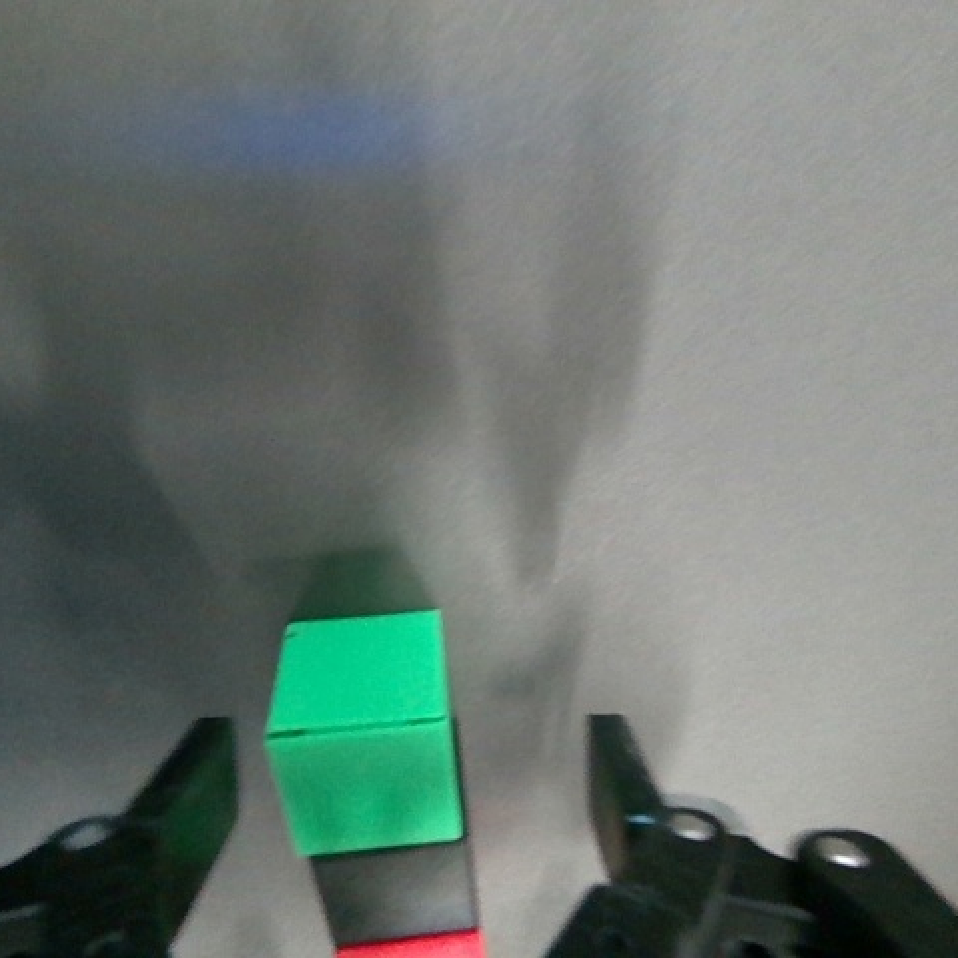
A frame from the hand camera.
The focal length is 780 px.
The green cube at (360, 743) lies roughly 3.1 centimeters from the fingertips.
